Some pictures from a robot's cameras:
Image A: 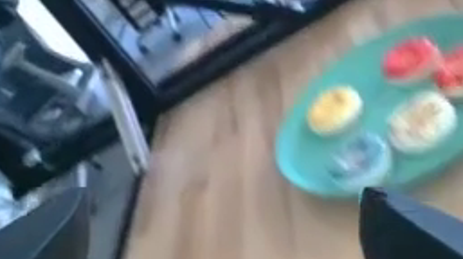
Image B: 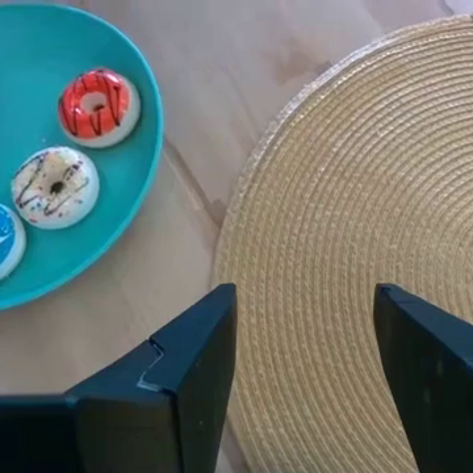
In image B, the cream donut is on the left.
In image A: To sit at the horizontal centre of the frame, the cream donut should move left.
